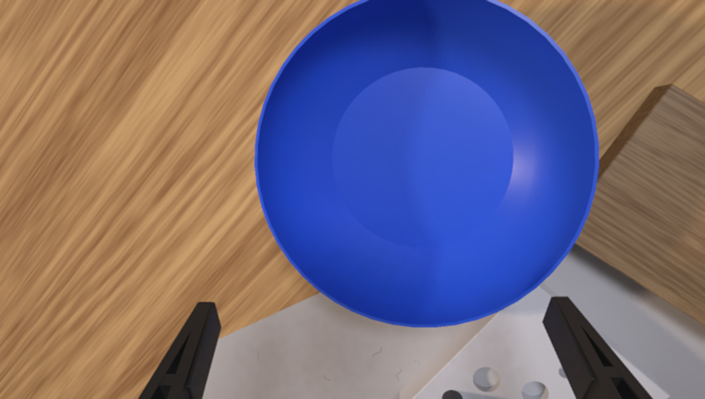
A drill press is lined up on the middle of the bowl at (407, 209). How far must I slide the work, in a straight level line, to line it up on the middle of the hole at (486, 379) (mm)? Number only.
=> 105
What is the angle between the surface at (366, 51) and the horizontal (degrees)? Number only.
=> 45
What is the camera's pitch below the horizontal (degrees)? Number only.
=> 76
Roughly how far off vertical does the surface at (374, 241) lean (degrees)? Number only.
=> 54
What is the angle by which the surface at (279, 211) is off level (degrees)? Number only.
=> 78
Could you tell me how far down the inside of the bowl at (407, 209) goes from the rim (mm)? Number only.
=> 38
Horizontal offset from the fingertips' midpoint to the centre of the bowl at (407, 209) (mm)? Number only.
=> 40
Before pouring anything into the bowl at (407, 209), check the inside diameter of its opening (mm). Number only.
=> 129
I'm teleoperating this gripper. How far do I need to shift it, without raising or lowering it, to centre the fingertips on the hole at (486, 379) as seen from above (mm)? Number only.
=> 71
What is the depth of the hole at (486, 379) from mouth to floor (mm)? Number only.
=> 4
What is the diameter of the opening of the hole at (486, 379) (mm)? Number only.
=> 12
